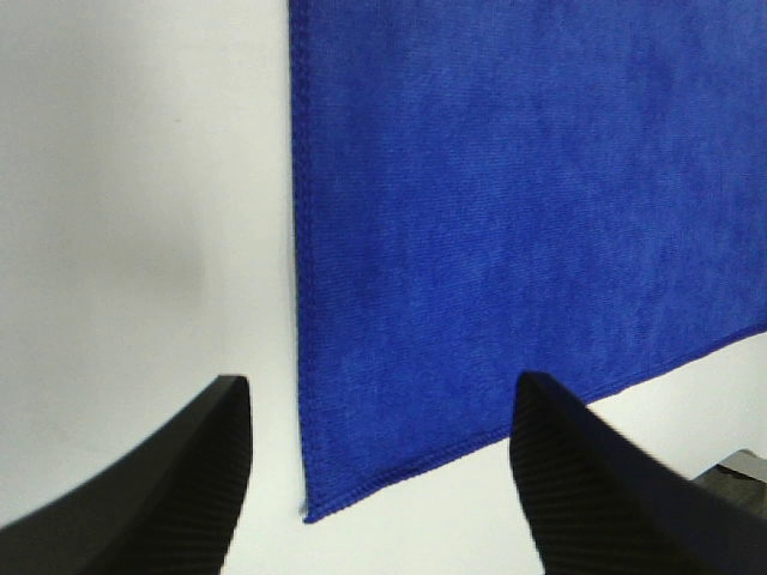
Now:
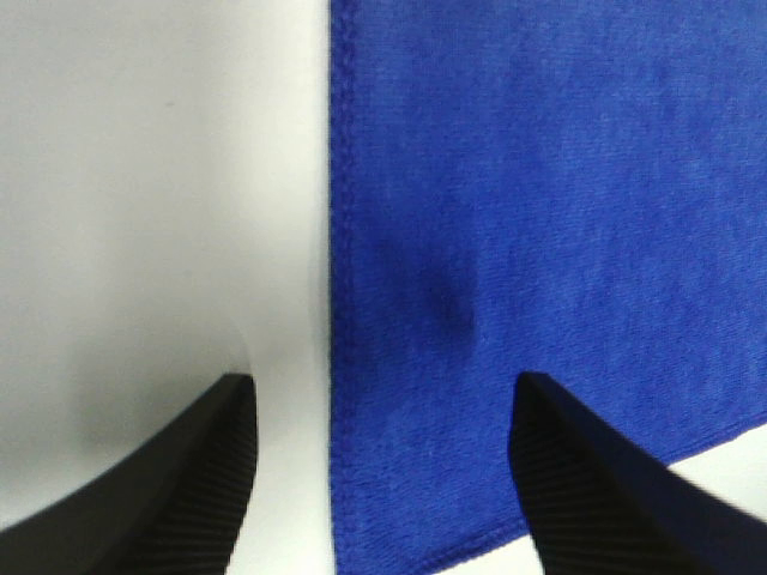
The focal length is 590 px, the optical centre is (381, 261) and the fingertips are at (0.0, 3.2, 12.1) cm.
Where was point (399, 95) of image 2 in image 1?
[342, 117]
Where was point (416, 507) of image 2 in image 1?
[366, 433]
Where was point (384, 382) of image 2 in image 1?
[338, 332]
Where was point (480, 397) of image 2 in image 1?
[412, 347]
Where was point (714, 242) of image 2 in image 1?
[589, 233]
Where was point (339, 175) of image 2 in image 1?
[300, 174]
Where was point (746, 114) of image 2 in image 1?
[606, 135]
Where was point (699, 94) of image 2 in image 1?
[568, 120]
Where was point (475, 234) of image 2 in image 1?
[403, 221]
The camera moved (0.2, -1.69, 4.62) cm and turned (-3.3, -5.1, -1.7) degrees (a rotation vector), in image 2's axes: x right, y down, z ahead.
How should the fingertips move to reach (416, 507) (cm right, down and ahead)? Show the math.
In image 1: (366, 433)
Lens distortion: small
Without the rotation = (366, 433) rotated by (3.3, 5.1, 1.7) degrees = (414, 397)
Shift in y = 397 − 507 = -110 px
Pixels from centre = 397 − 261 = 136 px
Depth = (focal length × move down − pixels from centre × move ahead) / shift = (590 × (-1.69) − 136 × 4.62) / (-110) = (-997.1 − 628.32) / (-110) = -1625.42 / (-110) = 14.8 cm
Right of the camera = (x − centre x) × depth / focal length = (416 − 381) × 14.8 / 590 = 0.9 cm
Down from the camera = (y − centre y) × depth / focal length = (507 − 261) × 14.8 / 590 = 6.2 cm
From the fingertips = (right, down, depth) − fingertips = (0.9, 6.2, 14.8) − (0.0, 3.2, 12.1) = (0.9, 3.0, 2.7) cm
Would closing now pinch that exact spot? no
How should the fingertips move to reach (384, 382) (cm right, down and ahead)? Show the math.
In image 1: (338, 332)
Lens distortion: small
Without the rotation = (338, 332) rotated by (3.3, 5.1, 1.7) degrees = (389, 297)
Shift in y = 297 − 382 = -85 px
Pixels from centre = 297 − 261 = 36 px
Depth = (focal length × move down − pixels from centre × move ahead) / shift = (590 × (-1.69) − 36 × 4.62) / (-85) = (-997.1 − 166.32) / (-85) = -1163.42 / (-85) = 13.7 cm
Right of the camera = (x − centre x) × depth / focal length = (384 − 381) × 13.7 / 590 = 0.1 cm
Down from the camera = (y − centre y) × depth / focal length = (382 − 261) × 13.7 / 590 = 2.8 cm
From the fingertips = (right, down, depth) − fingertips = (0.1, 2.8, 13.7) − (0.0, 3.2, 12.1) = (0.1, -0.4, 1.6) cm
Would closing now pinch that exact spot? no
